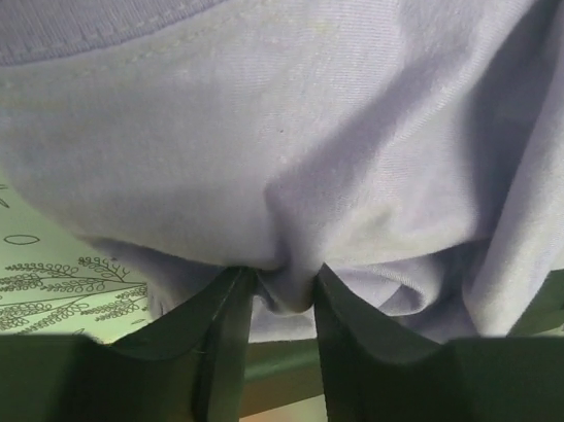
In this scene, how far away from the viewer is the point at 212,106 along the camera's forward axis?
0.095 meters

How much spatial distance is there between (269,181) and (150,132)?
36 mm

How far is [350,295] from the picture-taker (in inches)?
4.15

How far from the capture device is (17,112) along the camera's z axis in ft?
0.262

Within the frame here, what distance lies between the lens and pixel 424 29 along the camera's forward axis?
0.103 m

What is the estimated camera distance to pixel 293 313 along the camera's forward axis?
0.146 meters

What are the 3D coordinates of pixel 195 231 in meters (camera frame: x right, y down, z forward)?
(-0.025, 0.006, 0.115)

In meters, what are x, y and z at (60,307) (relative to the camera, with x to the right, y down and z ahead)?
(-0.074, 0.032, 0.133)

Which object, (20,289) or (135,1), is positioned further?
(20,289)

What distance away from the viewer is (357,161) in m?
0.117

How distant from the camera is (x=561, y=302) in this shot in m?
0.344

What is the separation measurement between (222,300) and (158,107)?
4.8cm

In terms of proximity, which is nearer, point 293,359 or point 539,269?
point 539,269

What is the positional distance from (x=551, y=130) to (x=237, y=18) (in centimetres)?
9.8

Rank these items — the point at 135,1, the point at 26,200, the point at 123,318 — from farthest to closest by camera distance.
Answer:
the point at 123,318 → the point at 26,200 → the point at 135,1

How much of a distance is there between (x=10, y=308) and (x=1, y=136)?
0.069 metres

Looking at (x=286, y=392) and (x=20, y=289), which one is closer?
(x=20, y=289)

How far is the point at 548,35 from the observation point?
114 mm

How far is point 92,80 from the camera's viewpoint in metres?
0.080

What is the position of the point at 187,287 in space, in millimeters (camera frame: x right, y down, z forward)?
(-31, 25, 130)

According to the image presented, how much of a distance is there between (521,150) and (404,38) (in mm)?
63

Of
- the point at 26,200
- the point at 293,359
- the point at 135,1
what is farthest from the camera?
the point at 293,359

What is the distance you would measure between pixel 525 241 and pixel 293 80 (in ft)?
0.339
